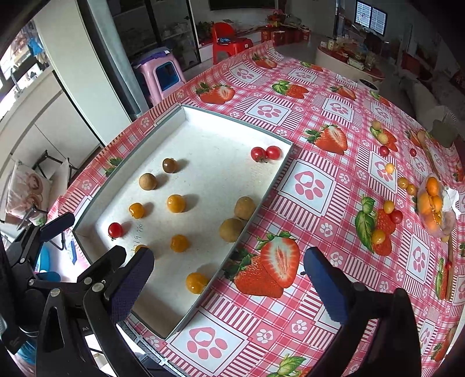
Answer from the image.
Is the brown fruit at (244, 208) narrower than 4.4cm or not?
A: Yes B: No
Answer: A
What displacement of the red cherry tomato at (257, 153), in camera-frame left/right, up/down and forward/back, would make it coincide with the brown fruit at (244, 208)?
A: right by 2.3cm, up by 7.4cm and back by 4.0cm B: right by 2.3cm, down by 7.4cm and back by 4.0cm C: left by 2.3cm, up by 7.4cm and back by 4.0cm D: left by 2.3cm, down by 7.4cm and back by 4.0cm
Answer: D
